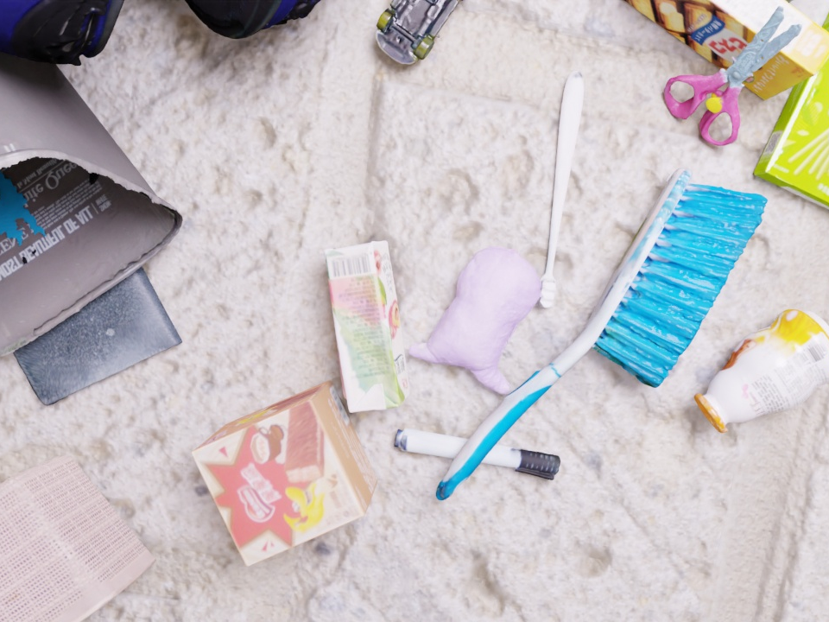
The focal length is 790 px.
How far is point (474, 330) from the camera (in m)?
0.579
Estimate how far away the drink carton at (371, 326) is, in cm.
58.9
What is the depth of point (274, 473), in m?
0.547
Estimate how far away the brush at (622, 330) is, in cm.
59.2
